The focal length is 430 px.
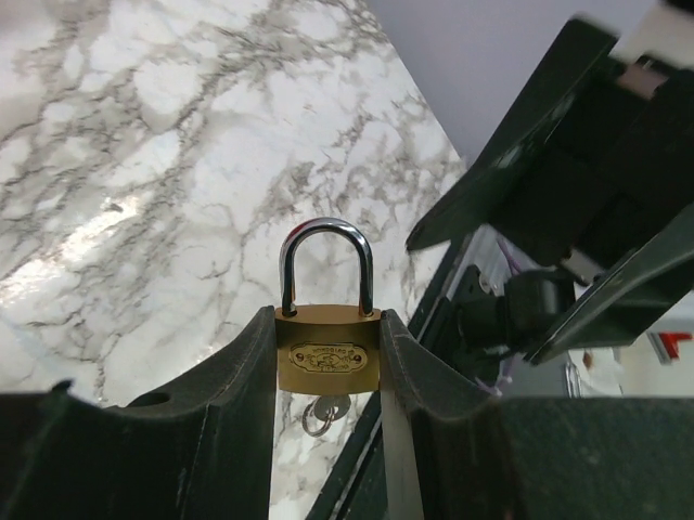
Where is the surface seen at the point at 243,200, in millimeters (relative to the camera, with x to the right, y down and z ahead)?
(-94, -57, 374)

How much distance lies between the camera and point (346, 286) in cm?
43.7

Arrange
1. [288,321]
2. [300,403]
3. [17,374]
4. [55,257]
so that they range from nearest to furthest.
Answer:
[288,321]
[17,374]
[55,257]
[300,403]

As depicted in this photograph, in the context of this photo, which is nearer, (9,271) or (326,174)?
(9,271)

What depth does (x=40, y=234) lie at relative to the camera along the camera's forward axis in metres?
0.262

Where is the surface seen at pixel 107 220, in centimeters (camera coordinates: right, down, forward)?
(-16.7, -3.1, 29.1)

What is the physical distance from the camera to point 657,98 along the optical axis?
172 mm

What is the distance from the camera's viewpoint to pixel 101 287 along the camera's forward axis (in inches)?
10.96

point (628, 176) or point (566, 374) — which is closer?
point (628, 176)

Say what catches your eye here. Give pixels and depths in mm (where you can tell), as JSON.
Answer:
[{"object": "ring", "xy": [323, 413]}, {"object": "small brass padlock", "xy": [328, 355], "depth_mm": 144}]

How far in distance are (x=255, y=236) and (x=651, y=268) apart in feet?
0.974

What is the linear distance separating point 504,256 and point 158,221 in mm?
552

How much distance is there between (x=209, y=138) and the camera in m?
0.366

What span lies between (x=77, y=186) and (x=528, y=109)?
0.918 feet

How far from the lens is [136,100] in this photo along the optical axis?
0.327 metres

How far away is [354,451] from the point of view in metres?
0.392

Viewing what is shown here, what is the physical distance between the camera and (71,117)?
0.954 feet

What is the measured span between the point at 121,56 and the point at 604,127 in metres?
0.339
